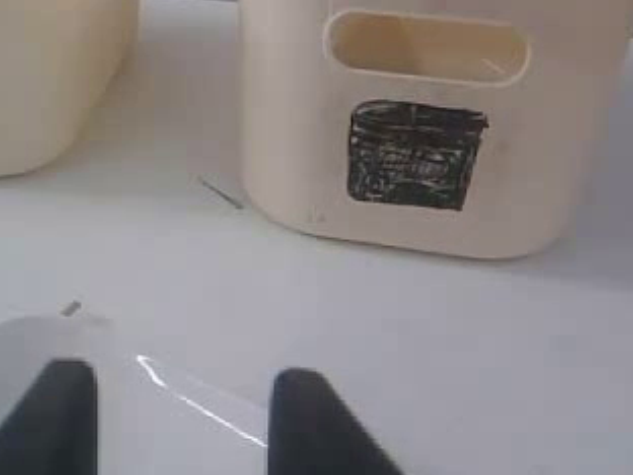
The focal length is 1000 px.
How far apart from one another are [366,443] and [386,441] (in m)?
0.287

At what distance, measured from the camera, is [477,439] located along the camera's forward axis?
386 mm

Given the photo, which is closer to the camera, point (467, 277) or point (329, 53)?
point (329, 53)

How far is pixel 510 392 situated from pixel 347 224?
0.356 feet

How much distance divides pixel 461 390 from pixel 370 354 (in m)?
0.038

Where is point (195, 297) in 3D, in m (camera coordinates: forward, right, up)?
(0.440, -0.053, -0.027)

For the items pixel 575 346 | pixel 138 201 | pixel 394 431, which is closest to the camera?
pixel 394 431

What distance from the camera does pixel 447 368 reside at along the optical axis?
417 millimetres

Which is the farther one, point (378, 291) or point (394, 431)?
point (378, 291)

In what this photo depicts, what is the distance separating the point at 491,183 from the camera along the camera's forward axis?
0.447 meters

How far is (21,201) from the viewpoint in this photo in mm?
492

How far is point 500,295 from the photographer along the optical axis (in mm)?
461

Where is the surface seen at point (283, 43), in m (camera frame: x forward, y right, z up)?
(0.421, -0.014, 0.082)

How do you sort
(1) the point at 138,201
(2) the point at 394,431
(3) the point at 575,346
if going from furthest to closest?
(1) the point at 138,201, (3) the point at 575,346, (2) the point at 394,431

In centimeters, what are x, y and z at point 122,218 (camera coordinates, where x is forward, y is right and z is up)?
(48.7, -9.5, 0.9)

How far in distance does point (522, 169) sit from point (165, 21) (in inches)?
13.71

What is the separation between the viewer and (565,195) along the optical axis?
0.464 meters

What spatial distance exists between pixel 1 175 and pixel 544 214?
267 mm

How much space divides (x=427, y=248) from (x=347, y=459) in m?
0.383

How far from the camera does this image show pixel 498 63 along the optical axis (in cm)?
45.6

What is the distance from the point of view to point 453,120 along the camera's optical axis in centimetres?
42.6

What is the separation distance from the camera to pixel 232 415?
0.382 meters
